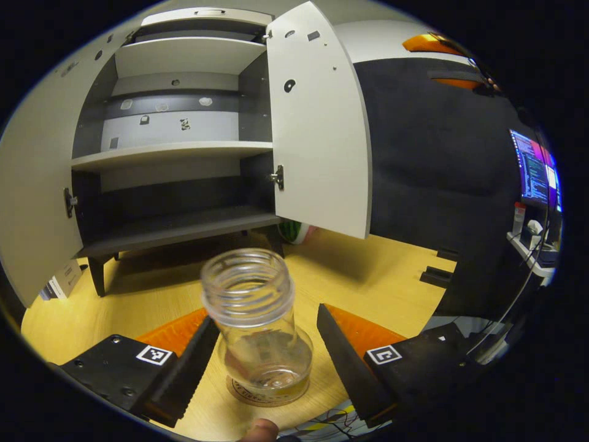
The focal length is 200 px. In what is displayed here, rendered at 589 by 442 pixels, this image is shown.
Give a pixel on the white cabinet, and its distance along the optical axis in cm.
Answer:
[172,147], 28.5 cm

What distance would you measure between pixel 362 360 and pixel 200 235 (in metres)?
0.361

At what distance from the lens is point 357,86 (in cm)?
22.3

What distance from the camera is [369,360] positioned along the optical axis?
0.214ft

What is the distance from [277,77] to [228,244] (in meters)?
0.564

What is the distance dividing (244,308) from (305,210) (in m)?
0.294

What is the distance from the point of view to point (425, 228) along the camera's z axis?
1.043 m

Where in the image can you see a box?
(61, 282)

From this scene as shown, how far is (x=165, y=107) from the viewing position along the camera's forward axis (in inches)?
16.93

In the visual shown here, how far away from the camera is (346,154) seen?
0.276 m

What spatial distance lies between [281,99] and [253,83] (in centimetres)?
23.3

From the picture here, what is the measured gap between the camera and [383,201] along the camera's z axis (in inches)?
38.46

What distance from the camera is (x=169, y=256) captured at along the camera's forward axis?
0.476 metres

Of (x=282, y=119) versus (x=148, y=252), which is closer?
(x=282, y=119)

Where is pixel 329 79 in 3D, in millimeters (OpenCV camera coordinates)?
(71, -276, 252)

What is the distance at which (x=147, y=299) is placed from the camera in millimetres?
280

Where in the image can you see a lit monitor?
[534,169]

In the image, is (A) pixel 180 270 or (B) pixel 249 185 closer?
(A) pixel 180 270

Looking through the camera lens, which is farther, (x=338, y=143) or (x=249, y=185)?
(x=249, y=185)

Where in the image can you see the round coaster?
(245, 394)

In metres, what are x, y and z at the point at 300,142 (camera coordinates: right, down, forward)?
(0.015, -0.168, 0.345)
